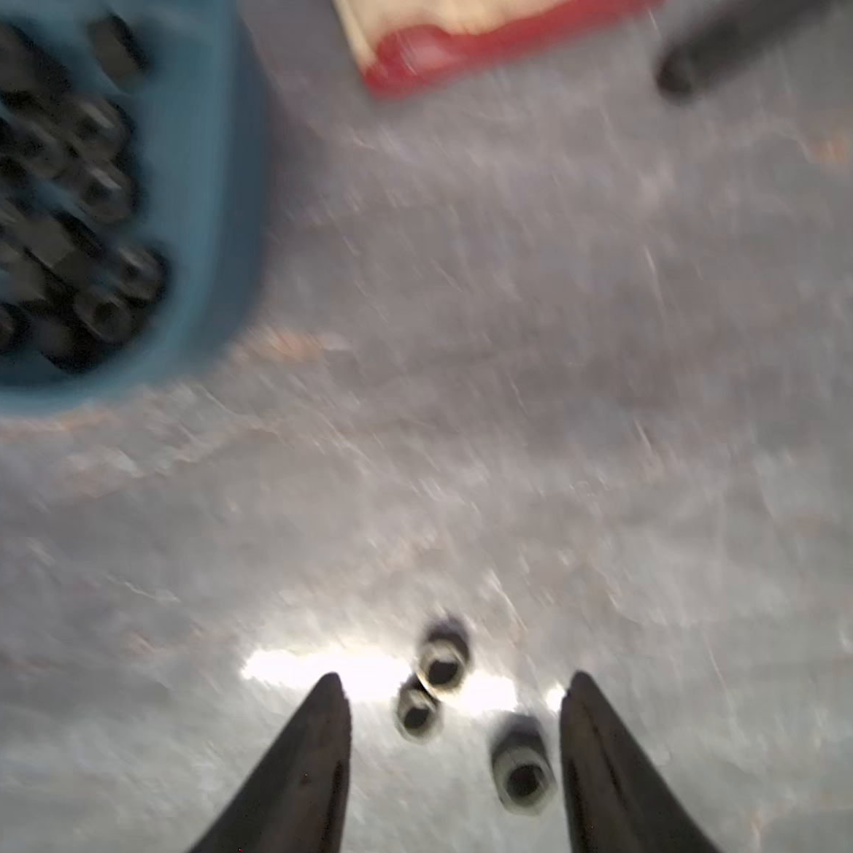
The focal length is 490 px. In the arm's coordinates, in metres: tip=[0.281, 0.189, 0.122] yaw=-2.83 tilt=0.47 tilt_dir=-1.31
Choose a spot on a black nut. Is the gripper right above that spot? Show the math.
Black nut: at (113, 44)
Going straight down, the gripper lands at: (442, 562)
Offset right in the picture ~ -0.124 m
Offset up in the picture ~ 0.183 m
Picture right, in the arm's axes = (cos(yaw), sin(yaw)) = (cos(-2.83), sin(-2.83)) = (-0.952, -0.307)
Picture up, in the arm's axes = (-sin(yaw), cos(yaw)) = (0.307, -0.952)
Move = offset right * picture right + offset up * picture up = -0.124 * (-0.952, -0.307) + 0.183 * (0.307, -0.952) = (0.174, -0.136) m
Target = tip + move = (0.281, 0.189) + (0.174, -0.136) = (0.455, 0.053) m
Distance to move = sqrt(0.174**2 + (-0.136)**2) = 0.221 m
Lined up (within 0.02 m)? 0.221 >= 0.02, so no
